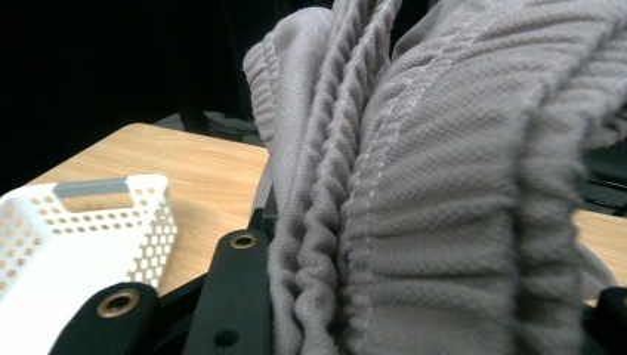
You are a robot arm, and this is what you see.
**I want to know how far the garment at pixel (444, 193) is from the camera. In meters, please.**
0.059

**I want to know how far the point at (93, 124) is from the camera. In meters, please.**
1.270

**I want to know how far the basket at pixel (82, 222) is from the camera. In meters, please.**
0.367

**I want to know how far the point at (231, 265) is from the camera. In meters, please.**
0.074

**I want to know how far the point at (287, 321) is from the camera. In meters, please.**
0.063

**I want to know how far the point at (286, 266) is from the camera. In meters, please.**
0.073

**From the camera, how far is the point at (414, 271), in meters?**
0.060

